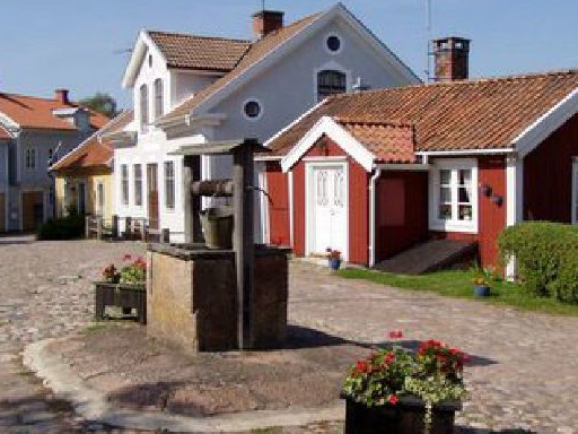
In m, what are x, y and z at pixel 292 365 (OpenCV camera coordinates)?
(0.04, 1.49, 7.89)

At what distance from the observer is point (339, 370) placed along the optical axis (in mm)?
7810

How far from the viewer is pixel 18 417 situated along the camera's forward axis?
6647mm

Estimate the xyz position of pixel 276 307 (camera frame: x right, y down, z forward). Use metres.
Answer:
(-0.14, 1.01, 8.80)

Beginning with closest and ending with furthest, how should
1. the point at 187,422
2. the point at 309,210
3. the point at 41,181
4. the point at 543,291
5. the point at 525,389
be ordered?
1. the point at 187,422
2. the point at 525,389
3. the point at 543,291
4. the point at 309,210
5. the point at 41,181

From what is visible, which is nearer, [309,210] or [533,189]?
[533,189]

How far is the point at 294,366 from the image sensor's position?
7843 millimetres

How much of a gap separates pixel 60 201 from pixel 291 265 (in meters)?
25.5

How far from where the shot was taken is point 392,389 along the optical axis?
18.5 feet

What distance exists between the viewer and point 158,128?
2568cm

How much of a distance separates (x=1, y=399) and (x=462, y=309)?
26.5ft

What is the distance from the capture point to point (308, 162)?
19.6 meters

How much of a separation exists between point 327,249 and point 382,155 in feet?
9.53

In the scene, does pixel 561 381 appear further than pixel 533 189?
No

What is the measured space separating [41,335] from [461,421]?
6.10m

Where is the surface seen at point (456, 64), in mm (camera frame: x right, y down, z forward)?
(5066, -4587, 23901)

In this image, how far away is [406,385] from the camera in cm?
561

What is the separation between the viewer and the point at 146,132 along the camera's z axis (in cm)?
2833

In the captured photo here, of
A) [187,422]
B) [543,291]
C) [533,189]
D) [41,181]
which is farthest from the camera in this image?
[41,181]

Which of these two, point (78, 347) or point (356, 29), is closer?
point (78, 347)

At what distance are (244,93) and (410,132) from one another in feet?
21.9

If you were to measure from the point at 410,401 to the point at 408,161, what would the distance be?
12.7 m

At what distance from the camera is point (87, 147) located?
131 ft
